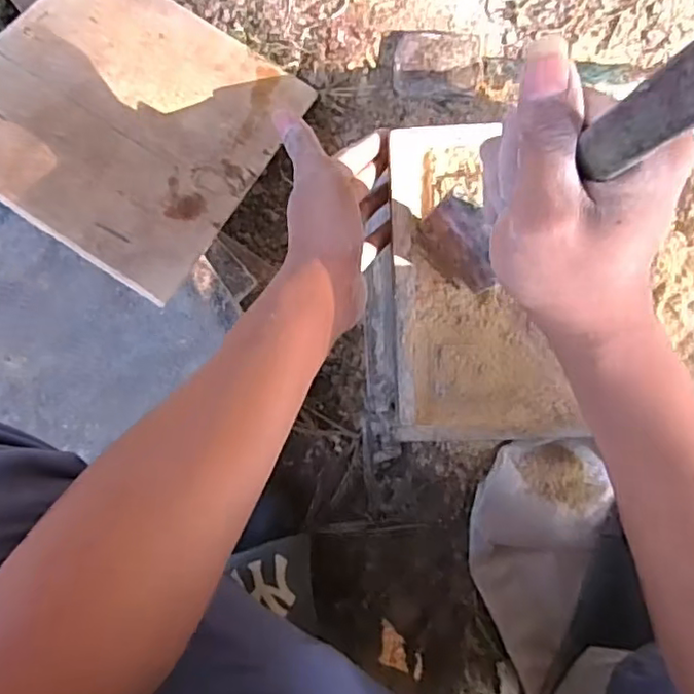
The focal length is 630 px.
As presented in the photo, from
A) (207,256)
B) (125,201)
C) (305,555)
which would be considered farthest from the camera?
(305,555)

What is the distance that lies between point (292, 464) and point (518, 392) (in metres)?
0.24

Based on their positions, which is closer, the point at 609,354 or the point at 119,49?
the point at 609,354

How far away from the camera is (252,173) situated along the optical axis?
0.52 meters

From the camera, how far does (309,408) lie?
0.61 metres

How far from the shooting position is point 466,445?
2.058 feet

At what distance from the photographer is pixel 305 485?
0.63m

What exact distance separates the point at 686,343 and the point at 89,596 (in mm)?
440

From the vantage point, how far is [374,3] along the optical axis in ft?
1.89

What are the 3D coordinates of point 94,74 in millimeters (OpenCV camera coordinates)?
(-211, -227, 484)

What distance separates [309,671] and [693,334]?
13.90 inches

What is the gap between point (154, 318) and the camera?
507 millimetres

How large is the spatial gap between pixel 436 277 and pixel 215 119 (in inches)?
9.10

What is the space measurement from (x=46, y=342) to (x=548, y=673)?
544 mm

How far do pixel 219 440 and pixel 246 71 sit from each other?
0.38 metres

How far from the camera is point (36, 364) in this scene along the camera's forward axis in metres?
0.49

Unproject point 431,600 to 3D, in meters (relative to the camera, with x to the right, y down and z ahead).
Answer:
(0.074, 0.241, 0.641)

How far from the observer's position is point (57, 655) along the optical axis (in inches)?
8.78

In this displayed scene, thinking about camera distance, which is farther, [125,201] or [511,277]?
[125,201]

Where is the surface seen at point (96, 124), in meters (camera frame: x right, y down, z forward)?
(-0.203, -0.180, 0.473)

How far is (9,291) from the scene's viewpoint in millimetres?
485

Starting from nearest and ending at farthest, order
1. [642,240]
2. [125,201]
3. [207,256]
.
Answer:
[642,240] < [125,201] < [207,256]

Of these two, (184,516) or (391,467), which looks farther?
(391,467)
